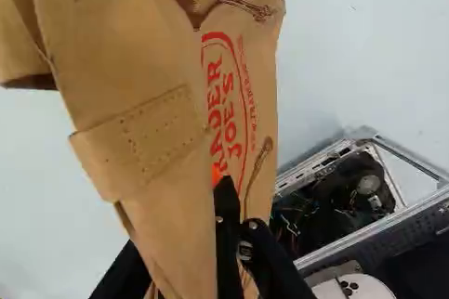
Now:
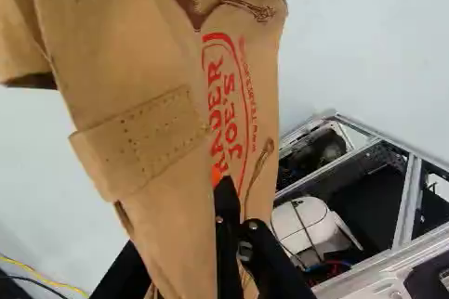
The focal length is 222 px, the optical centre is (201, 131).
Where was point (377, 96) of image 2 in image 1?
[418, 108]
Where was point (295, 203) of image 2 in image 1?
[346, 288]
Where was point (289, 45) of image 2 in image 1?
[315, 44]
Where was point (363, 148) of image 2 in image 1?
[433, 200]
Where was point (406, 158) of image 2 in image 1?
out of view
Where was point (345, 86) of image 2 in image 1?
[380, 97]
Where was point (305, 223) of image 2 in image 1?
out of view
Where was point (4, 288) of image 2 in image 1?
out of view
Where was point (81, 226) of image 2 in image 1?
[58, 259]
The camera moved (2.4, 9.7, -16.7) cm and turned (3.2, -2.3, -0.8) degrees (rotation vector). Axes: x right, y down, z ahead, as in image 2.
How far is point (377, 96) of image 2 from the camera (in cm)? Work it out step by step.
In image 1: (418, 108)
Lens distortion: too large to triangulate
Estimated depth ≈ 73.9 cm
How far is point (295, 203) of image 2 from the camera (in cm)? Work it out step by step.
In image 1: (346, 288)
Lens distortion: small
Corrected for the turn = (346, 288) rotated by (-3.2, 2.3, 0.8) degrees = (363, 315)
Disparity in y = 315 - 203 = 112 px
Pixels from centre = 315 - 131 = 184 px
Depth = (focal length · move down - pixels from centre · move ahead) / disparity = (222 · 9.7 - 184 · (-16.7)) / 112 = (2153.4 - (-3072.8)) / 112 = 5226.2 / 112 = 46.7 cm
